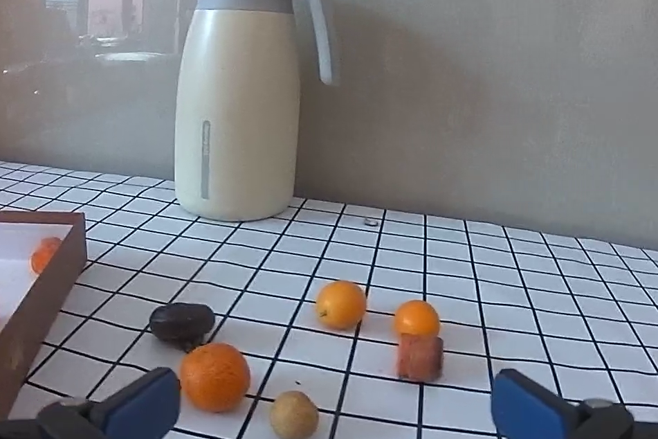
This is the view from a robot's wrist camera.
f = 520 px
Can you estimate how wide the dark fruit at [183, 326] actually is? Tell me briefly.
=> Just about 3.8 centimetres.
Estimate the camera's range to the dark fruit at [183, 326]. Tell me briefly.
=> Roughly 31.3 centimetres.
